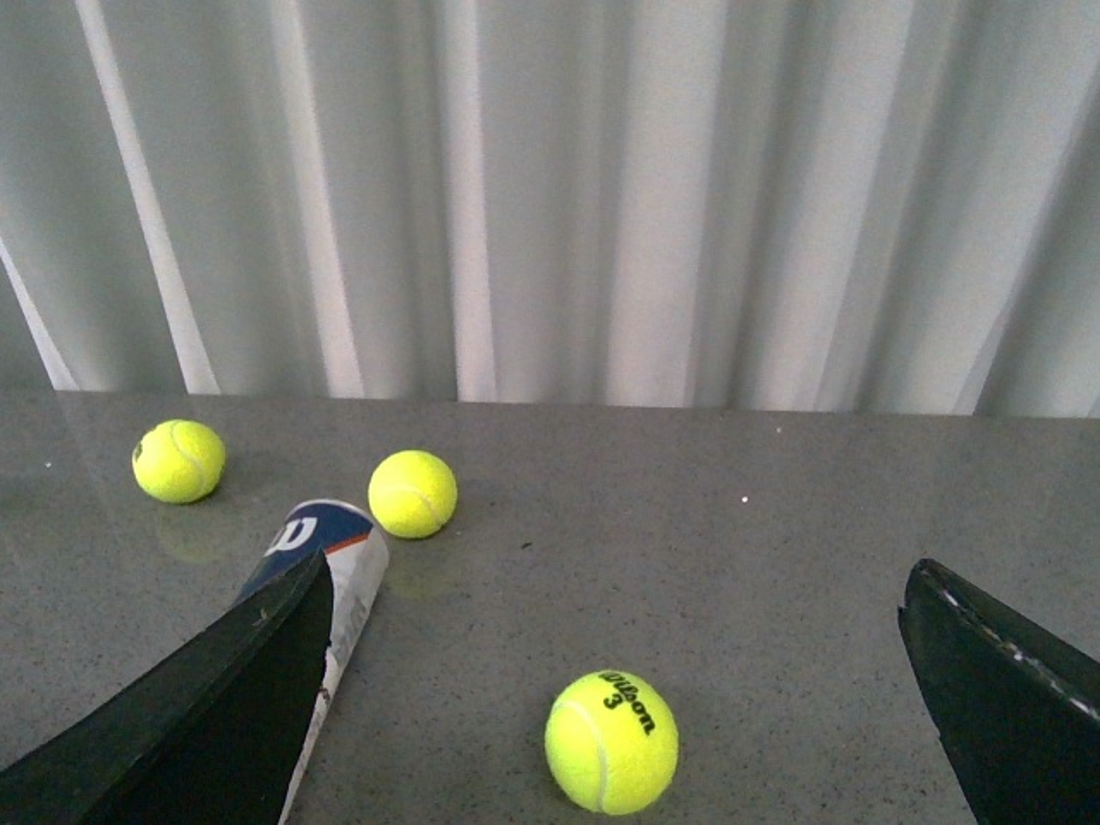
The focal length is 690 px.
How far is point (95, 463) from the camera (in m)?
0.618
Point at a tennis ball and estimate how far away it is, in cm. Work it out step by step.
Pixel: (611, 741)
Edge pixels: (553, 773), (671, 713)
Size in pixels = √((671 − 553)² + (773 − 713)²) = 132 px
Actual size ≈ 6.5 cm
Distance = focal length × actual size ÷ size in pixels = 690 × 6.5 ÷ 132 = 34.0 cm
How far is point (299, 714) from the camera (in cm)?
9.0
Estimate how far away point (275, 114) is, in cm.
60.4
